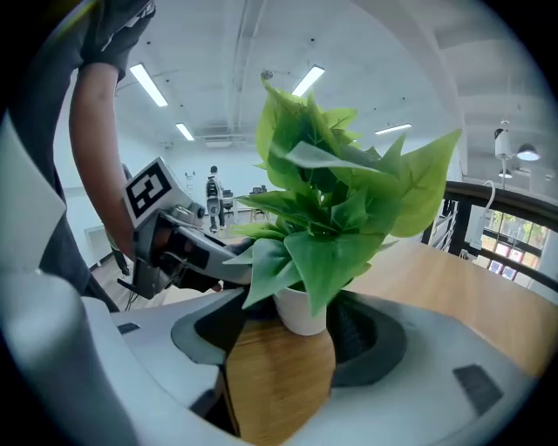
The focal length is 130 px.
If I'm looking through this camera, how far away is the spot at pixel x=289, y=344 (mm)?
138 mm.
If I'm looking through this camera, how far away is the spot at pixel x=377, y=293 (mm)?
203 mm.
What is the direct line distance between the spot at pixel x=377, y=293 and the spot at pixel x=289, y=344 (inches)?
7.4 in.
